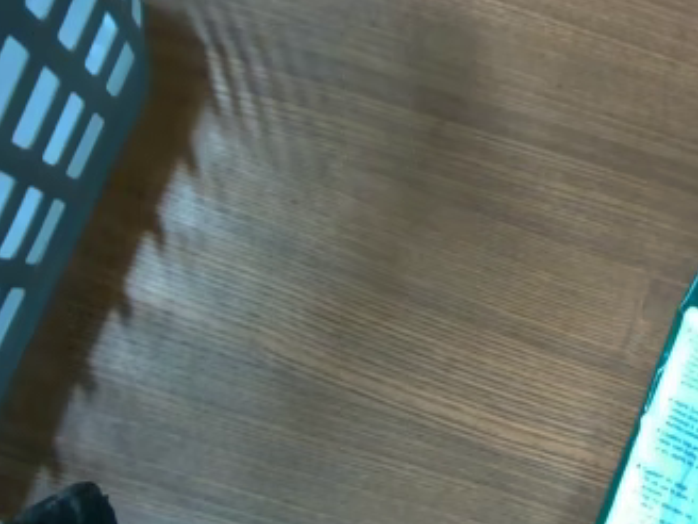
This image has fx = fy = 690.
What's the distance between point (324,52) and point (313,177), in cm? Close to 6.3 cm.
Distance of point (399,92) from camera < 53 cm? Yes.
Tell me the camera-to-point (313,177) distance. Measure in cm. About 33.5 cm.
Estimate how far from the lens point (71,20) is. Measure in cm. Maybe 24.8 cm.
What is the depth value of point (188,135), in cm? The depth is 34.3 cm.
